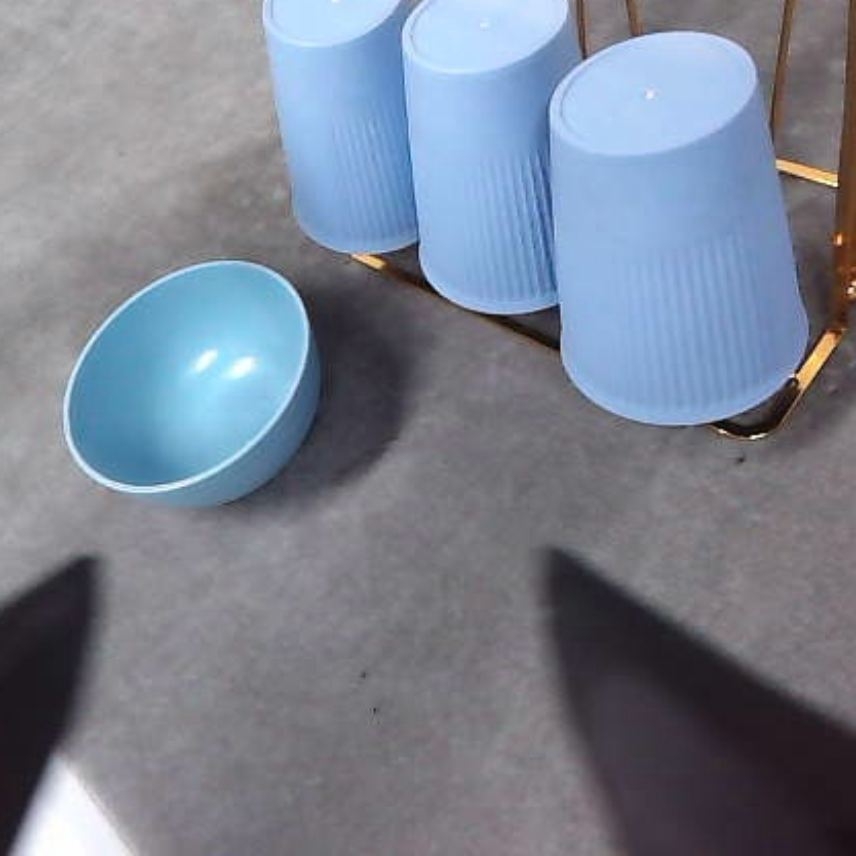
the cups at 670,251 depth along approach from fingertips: 15.9 cm
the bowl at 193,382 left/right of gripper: Left
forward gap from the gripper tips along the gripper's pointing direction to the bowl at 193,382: 31.7 cm
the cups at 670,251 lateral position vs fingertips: Right 10.2 cm
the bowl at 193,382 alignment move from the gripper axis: Left 6.1 cm and down 10.3 cm
